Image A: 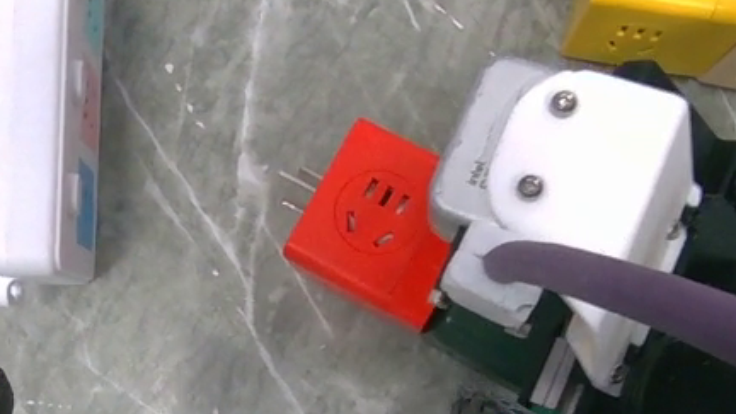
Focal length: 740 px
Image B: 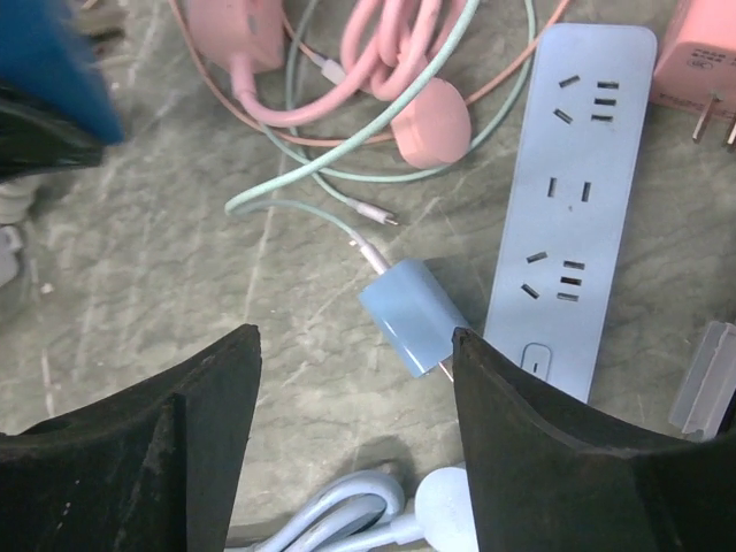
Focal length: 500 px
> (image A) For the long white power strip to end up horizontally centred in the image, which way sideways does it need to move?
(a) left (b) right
(b) right
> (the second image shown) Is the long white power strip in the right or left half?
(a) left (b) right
(b) right
